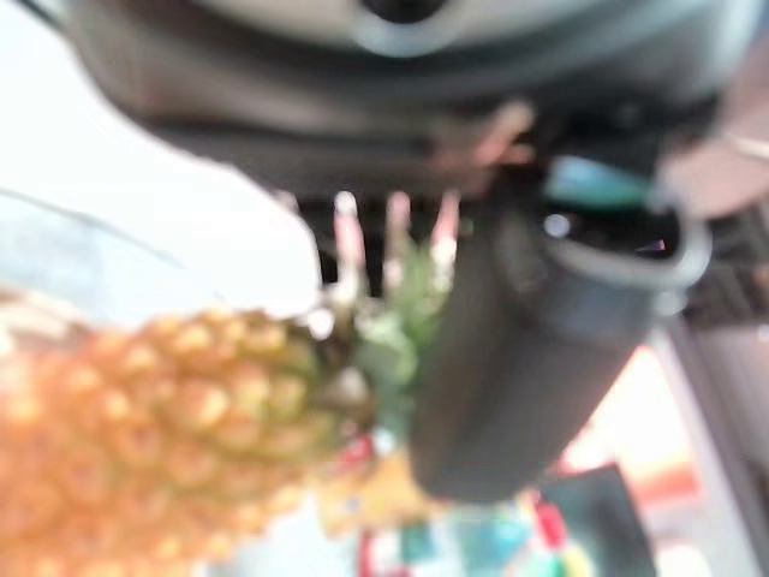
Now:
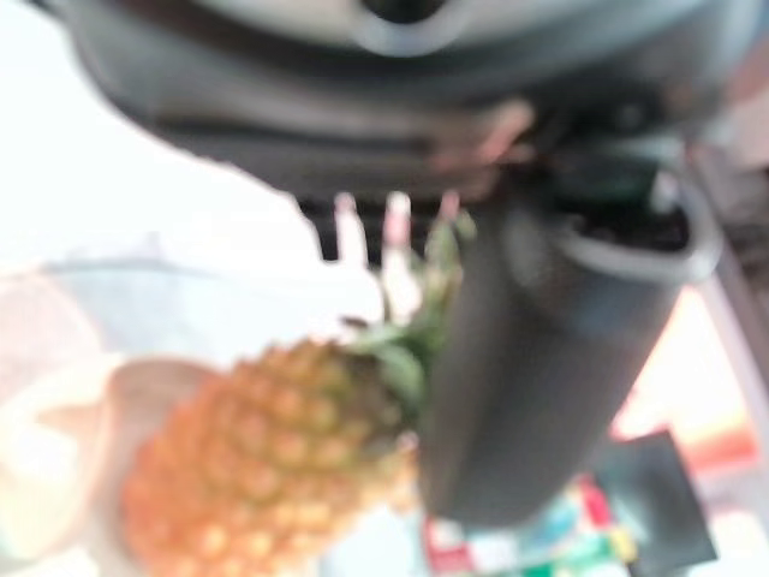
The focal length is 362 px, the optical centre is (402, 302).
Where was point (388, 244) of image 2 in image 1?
hidden
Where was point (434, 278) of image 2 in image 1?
hidden
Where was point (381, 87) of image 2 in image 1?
on the gripper
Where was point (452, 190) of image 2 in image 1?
on the gripper
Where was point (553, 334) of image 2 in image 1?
on the gripper
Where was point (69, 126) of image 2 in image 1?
out of view
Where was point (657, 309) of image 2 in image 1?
on the gripper
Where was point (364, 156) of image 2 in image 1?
on the gripper
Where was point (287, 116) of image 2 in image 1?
on the gripper
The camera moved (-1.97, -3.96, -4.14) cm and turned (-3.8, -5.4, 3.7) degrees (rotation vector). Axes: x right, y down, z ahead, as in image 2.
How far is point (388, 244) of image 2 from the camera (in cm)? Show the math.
In image 1: hidden, so can't triangulate
Depth ~ 13.5 cm
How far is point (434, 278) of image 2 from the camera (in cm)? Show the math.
In image 1: hidden, so can't triangulate
Depth ~ 13.2 cm
